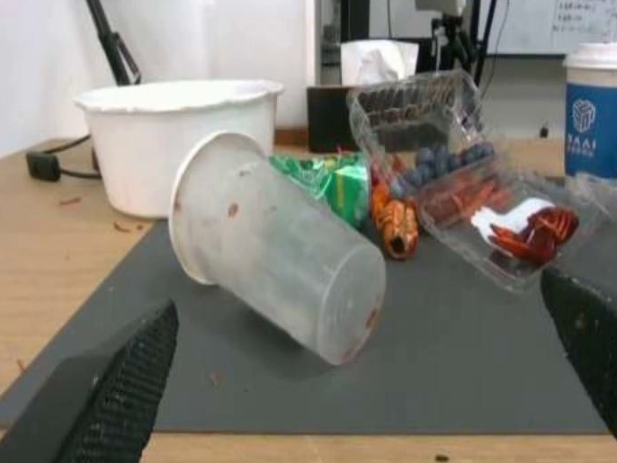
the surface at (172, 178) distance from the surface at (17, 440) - 0.386 meters
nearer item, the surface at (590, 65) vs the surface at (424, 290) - The surface at (424, 290)
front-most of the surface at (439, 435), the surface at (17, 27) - The surface at (439, 435)
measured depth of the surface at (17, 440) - 0.072 meters
